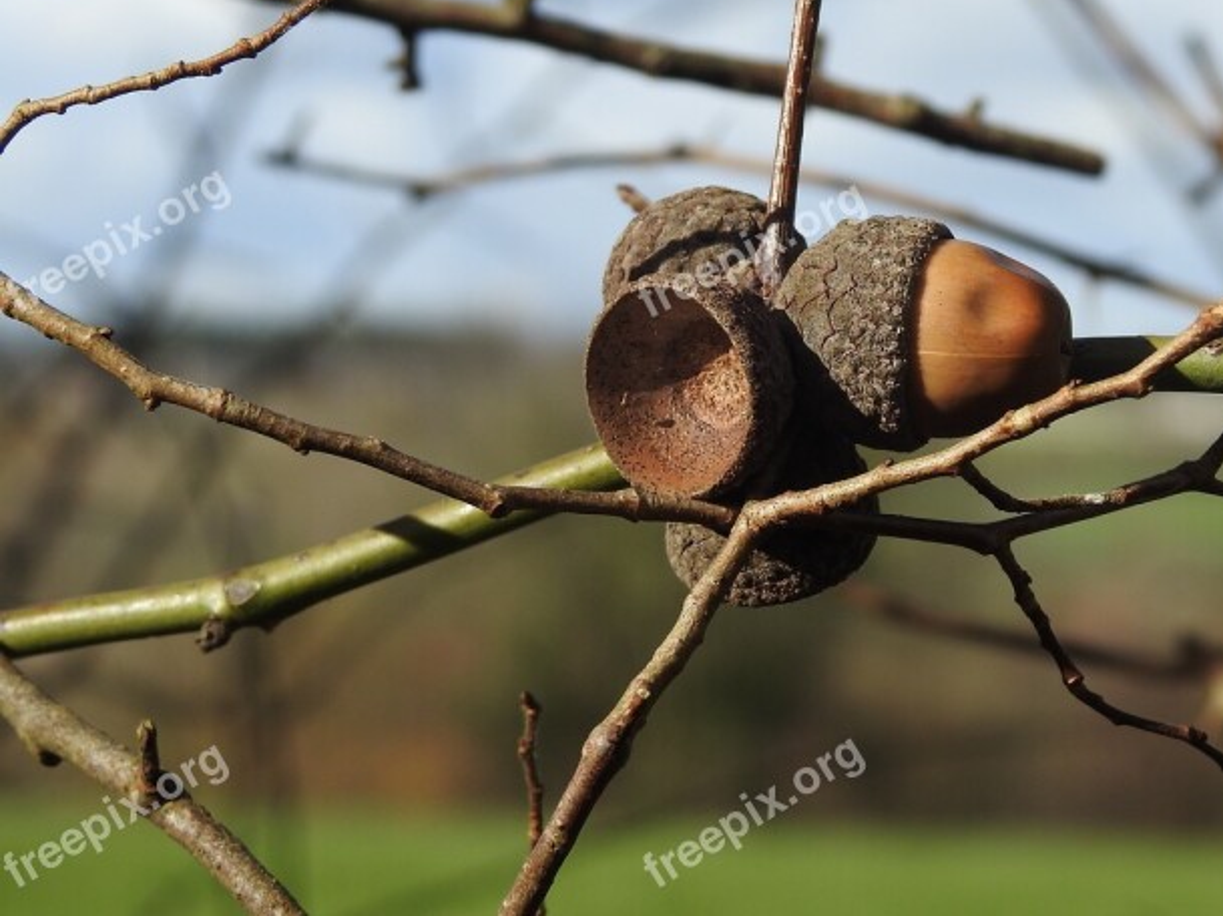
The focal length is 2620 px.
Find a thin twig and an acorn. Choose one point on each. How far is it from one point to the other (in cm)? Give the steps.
Thin twig: pixel (802, 63), depth ≈ 22.1 cm
Acorn: pixel (918, 332), depth ≈ 21.4 cm
Offset in the image plane ≈ 2.5 cm
Depth offset = 22.1 - 21.4 = 0.7 cm
Straight-line distance = √(offset in the image plane² + depth offset²) = √(2.5² + 0.7²) = 2.6 cm
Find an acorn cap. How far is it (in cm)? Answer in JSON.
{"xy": [860, 326], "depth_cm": 21.2}
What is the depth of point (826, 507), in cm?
19.7
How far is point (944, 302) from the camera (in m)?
0.216
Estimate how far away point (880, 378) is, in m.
0.212
